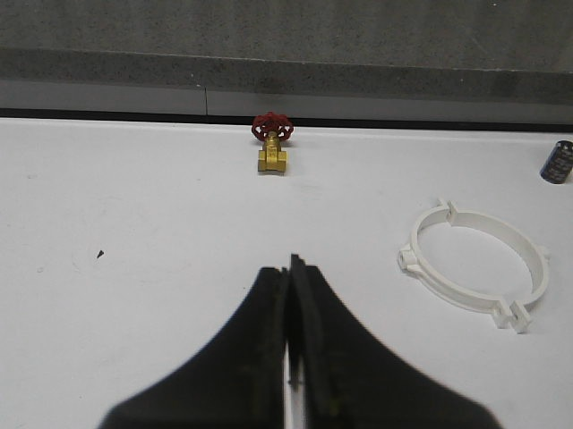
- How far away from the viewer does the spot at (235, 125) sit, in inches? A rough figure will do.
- That's 24 inches.
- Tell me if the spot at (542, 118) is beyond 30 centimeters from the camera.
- yes
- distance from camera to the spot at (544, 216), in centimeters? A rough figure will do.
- Roughly 50 centimeters.
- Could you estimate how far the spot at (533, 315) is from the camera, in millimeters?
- Estimated at 404 millimeters.
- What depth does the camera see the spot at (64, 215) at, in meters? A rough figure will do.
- Approximately 0.45 meters.
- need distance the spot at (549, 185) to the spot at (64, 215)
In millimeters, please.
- roughly 560 millimeters
